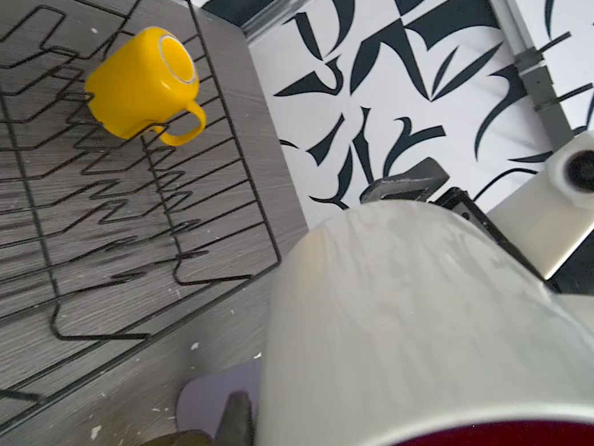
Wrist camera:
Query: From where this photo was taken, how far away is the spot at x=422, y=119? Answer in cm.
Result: Approximately 73.1 cm.
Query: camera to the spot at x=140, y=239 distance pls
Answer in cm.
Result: Its depth is about 43.0 cm.
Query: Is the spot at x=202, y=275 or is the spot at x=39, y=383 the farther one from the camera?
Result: My answer is the spot at x=202, y=275.
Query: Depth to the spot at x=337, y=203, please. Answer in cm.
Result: Close to 82.9 cm.
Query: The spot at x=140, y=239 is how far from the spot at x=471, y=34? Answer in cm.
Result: roughly 63.3 cm
